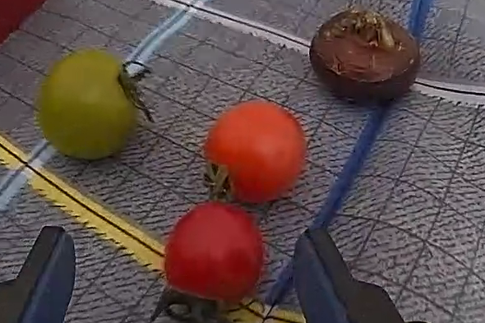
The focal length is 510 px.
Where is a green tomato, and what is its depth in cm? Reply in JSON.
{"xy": [86, 103], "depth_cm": 16.4}
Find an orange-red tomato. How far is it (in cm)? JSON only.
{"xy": [256, 149], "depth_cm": 14.6}
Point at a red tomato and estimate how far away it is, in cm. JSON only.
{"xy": [214, 250], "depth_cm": 12.7}
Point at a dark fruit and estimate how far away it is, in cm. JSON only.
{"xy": [365, 54], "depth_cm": 17.2}
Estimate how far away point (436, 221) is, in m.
0.138
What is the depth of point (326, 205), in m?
0.156
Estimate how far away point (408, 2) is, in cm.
20.3
